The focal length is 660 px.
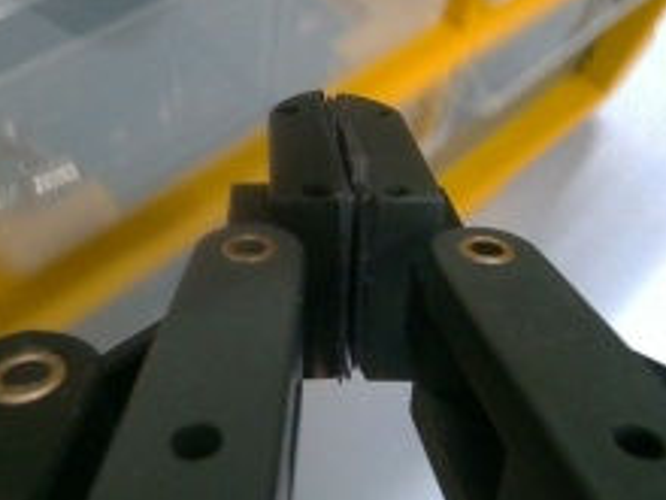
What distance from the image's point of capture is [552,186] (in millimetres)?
290

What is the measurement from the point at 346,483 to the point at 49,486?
0.179 metres

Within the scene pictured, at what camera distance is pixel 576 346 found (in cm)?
6.9

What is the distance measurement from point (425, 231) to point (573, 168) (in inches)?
8.84

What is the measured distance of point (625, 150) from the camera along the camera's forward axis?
11.98 inches

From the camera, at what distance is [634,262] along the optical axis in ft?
0.906

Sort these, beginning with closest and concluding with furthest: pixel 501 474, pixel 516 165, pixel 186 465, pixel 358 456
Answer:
1. pixel 186 465
2. pixel 501 474
3. pixel 358 456
4. pixel 516 165

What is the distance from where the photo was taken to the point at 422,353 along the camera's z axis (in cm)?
9.2

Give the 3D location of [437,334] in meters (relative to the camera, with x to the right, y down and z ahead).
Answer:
(0.013, 0.011, 0.086)

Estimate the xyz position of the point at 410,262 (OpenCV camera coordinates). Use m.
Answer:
(0.011, 0.002, 0.094)

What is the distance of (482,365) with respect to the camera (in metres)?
0.071

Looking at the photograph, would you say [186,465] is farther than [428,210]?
No

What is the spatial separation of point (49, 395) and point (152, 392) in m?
0.010

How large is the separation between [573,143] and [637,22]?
0.062 m

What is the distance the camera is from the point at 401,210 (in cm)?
9.3

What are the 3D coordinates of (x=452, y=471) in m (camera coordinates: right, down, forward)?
(0.015, 0.027, 0.084)

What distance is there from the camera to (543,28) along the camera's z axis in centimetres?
18.7

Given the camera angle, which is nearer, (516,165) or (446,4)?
(446,4)

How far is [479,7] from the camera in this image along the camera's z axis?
158 millimetres

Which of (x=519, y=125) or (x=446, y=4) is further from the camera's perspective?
(x=519, y=125)

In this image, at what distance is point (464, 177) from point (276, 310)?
195 mm

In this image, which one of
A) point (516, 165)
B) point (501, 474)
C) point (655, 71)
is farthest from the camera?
point (655, 71)
